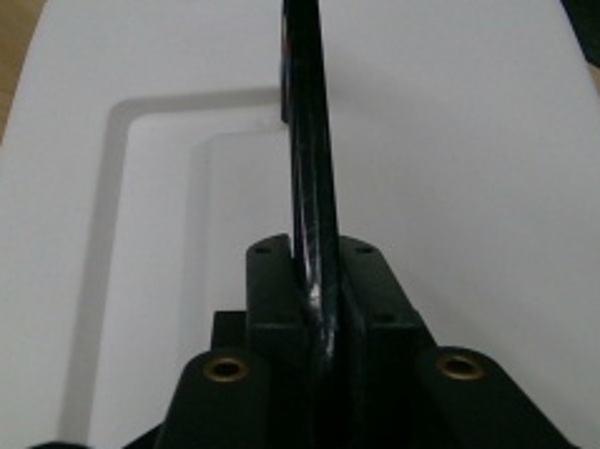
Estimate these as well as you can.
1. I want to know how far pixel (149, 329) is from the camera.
around 5.0 inches
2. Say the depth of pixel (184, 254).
around 5.5 inches
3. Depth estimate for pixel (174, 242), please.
around 5.7 inches
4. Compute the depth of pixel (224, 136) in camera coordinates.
around 6.4 inches
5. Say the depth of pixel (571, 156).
around 5.7 inches
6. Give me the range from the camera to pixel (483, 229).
around 5.2 inches
